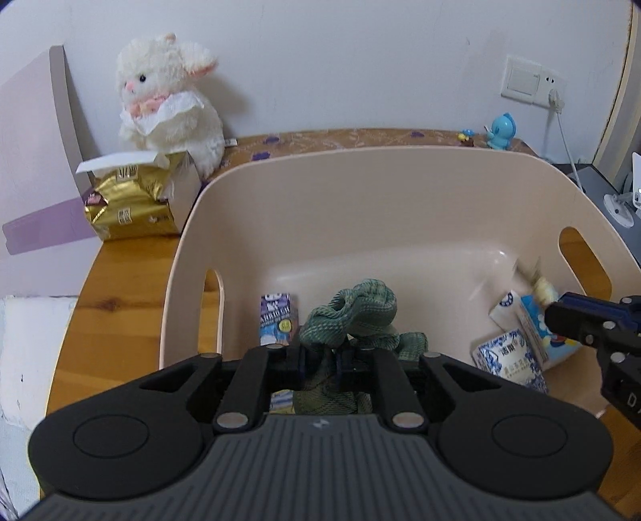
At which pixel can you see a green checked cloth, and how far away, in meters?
(353, 313), 0.120 meters

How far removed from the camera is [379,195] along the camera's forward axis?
0.23 m

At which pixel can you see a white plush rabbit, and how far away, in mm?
(168,100), 307 mm

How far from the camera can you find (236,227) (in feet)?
0.70

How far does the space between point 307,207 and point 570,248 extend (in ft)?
1.12

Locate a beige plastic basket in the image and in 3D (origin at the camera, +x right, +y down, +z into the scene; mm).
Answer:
(384, 188), at (49, -57, 225)

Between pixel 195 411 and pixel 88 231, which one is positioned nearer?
pixel 195 411

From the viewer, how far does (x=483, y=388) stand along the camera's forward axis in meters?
0.07

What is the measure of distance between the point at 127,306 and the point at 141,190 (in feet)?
0.44

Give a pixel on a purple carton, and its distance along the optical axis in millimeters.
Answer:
(278, 316), 222 millimeters

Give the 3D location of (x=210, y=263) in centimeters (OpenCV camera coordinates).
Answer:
(-6.9, 0.1, 17.8)

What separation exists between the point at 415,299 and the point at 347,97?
0.36 m

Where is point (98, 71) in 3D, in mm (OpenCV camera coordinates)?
(-380, -324, 323)

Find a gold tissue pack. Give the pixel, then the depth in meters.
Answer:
[128, 204], 0.294 meters

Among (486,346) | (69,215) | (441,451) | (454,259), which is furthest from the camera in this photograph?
(69,215)

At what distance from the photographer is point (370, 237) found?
0.26m

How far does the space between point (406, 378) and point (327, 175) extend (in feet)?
0.53

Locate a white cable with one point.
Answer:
(557, 100)

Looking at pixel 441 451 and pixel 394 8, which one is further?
pixel 394 8

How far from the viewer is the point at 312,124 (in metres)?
0.47

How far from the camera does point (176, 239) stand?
32.1 centimetres

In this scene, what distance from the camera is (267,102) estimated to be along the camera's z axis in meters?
0.44

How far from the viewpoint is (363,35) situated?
1.170 feet
